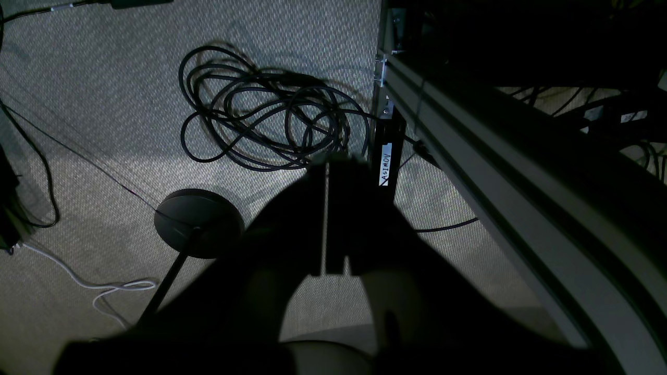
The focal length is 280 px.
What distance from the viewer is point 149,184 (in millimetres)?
633

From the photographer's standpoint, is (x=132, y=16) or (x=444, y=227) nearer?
(x=132, y=16)

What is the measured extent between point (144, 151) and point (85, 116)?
11.8cm

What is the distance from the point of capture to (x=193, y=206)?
657 mm

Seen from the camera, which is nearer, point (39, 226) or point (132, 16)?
point (132, 16)

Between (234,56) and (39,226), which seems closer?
(234,56)

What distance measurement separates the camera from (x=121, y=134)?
0.57m

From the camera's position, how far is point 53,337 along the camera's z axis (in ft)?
3.10

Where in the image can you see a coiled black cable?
(265,109)

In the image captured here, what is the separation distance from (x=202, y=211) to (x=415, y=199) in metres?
0.50

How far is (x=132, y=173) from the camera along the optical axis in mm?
618

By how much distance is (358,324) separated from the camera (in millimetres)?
937

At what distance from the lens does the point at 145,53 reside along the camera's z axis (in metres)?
0.49

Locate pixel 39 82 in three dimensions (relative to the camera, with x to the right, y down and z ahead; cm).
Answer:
(-55.8, -20.2, 51.5)

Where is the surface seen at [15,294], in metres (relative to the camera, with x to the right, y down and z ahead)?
(-0.968, 0.311, 0.823)

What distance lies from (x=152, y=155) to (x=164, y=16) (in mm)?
275

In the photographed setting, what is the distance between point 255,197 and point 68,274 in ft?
2.03

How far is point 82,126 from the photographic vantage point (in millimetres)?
561
